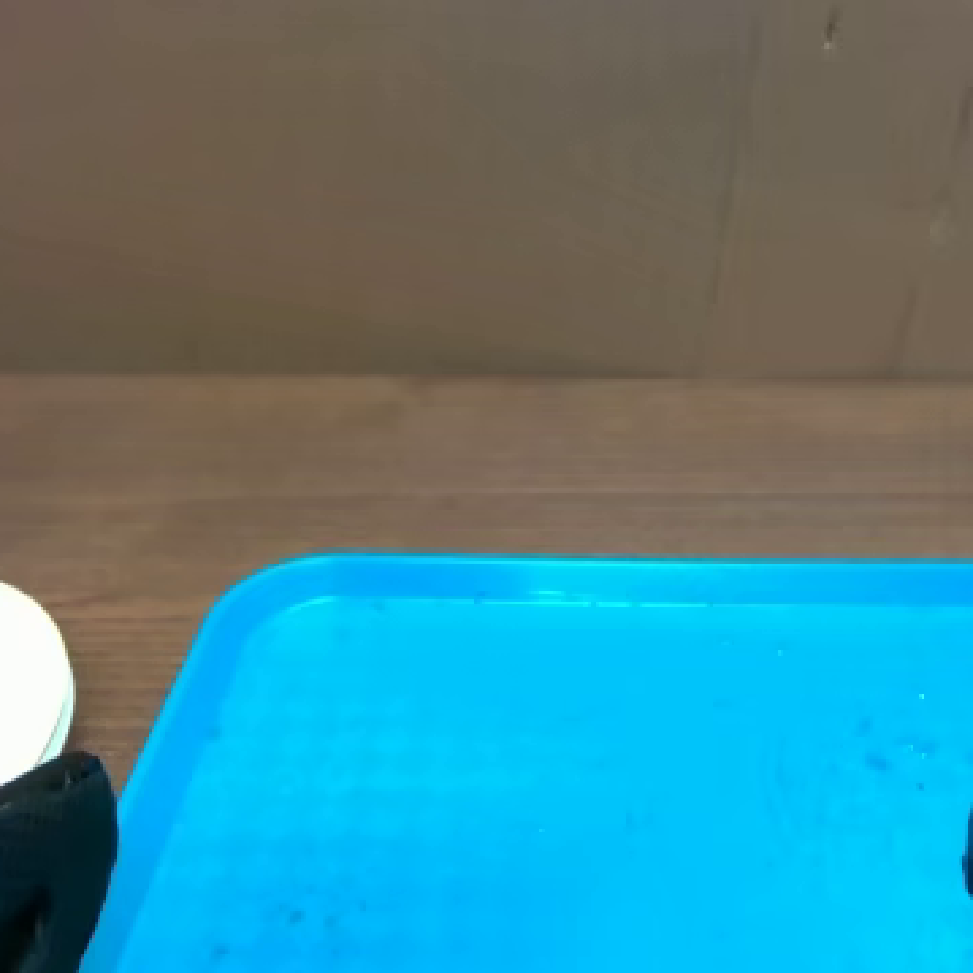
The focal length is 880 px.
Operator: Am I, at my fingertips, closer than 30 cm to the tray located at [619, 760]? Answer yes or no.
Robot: yes
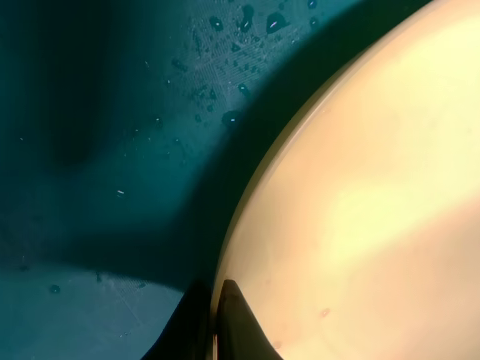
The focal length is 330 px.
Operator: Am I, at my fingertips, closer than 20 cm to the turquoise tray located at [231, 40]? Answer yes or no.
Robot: yes
